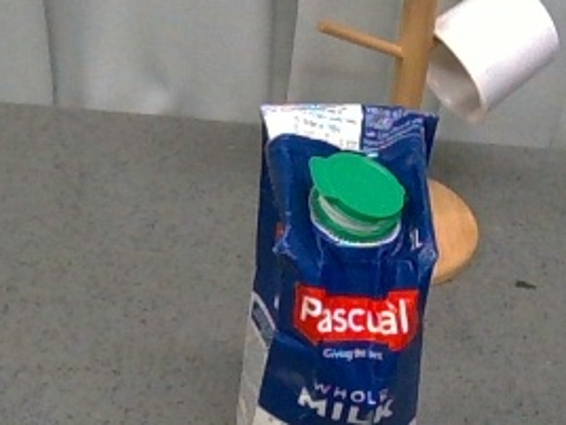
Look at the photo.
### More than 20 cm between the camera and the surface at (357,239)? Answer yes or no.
Yes.

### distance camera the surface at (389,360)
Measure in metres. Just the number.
0.285

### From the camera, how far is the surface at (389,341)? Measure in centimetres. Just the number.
28.3

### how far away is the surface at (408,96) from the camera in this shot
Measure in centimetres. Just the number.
53.0

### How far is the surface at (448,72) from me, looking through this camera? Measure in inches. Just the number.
22.1

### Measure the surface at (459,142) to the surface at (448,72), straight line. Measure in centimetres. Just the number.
16.2

